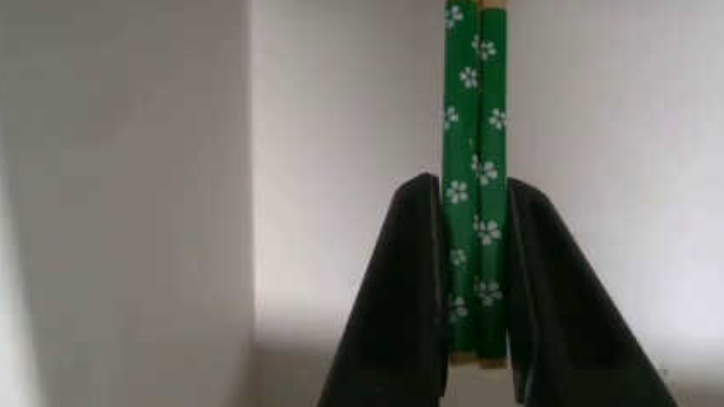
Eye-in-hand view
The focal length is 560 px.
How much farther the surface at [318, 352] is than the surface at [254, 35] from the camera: 6 cm.
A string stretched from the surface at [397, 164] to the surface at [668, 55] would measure 11 cm.
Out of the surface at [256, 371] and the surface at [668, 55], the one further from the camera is the surface at [256, 371].
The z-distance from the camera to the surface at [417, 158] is 23 cm.
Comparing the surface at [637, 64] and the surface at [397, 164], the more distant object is the surface at [397, 164].
